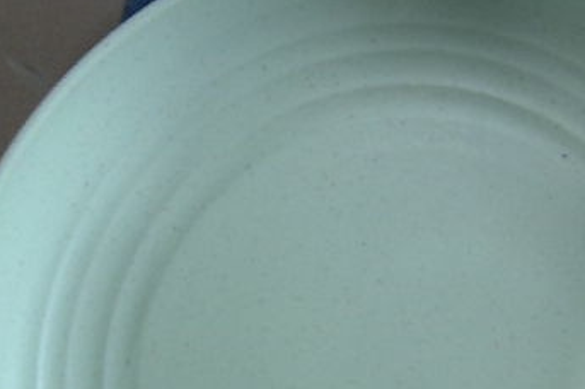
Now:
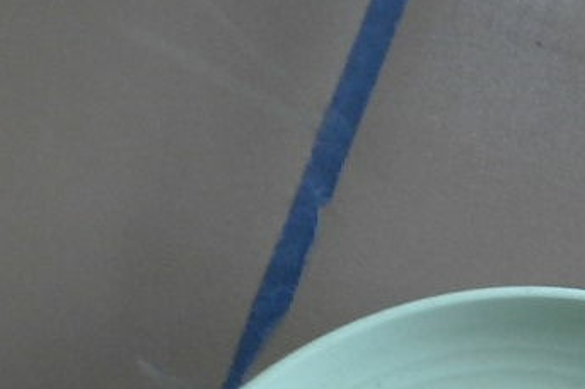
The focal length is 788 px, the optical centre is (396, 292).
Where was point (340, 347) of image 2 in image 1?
[209, 0]
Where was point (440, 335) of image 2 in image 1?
out of view
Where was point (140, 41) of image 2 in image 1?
out of view
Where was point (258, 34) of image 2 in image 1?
out of view
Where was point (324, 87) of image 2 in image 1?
out of view
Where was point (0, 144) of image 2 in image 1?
out of view
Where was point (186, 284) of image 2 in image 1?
out of view
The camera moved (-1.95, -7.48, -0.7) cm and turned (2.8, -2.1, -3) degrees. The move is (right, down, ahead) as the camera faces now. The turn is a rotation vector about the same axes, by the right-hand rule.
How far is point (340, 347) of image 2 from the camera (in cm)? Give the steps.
In image 1: (209, 0)
Lens distortion: small
Without the rotation = (209, 0) rotated by (-2.8, 2.1, 3) degrees = (256, 37)
Disparity in y = 37 - 347 = -310 px
Pixels from centre = 37 - 292 = -255 px
Depth = (focal length · move down - pixels from centre · move ahead) / disparity = (788 · (-7.48) - (-255) · (-0.7)) / (-310) = (-5894.24 - 178.5) / (-310) = -6072.74 / (-310) = 19.6 cm
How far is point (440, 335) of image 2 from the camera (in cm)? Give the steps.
In image 1: out of view, so can't triangulate
Depth by eye ≈ 20.5 cm
